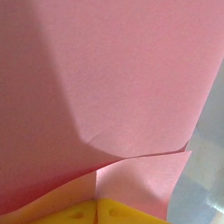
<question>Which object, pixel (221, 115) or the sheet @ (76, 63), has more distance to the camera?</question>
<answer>pixel (221, 115)</answer>
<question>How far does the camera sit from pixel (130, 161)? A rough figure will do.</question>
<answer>10 centimeters</answer>
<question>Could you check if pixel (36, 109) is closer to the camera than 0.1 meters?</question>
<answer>yes</answer>
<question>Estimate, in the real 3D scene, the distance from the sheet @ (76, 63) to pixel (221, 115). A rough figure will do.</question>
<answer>10 centimeters</answer>
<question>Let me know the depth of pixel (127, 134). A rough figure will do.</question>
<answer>9 centimeters</answer>
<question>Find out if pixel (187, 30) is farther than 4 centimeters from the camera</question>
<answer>yes</answer>
